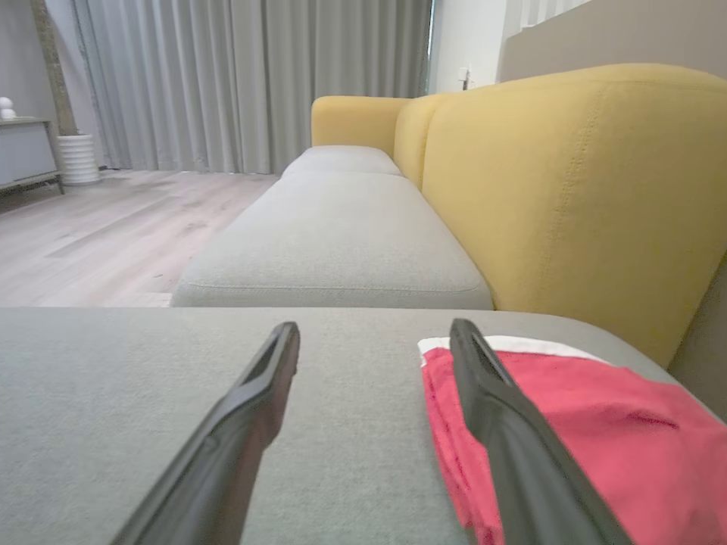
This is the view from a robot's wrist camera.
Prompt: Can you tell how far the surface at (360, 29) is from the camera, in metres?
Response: 3.240 metres

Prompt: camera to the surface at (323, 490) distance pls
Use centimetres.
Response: 22.4 centimetres

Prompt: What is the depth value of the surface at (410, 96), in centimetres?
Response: 342.5 centimetres

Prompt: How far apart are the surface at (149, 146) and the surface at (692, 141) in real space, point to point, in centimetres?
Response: 398.2 centimetres

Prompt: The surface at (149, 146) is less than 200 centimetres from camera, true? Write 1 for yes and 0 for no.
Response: 0

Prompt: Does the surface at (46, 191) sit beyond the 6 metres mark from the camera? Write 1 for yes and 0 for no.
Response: 0

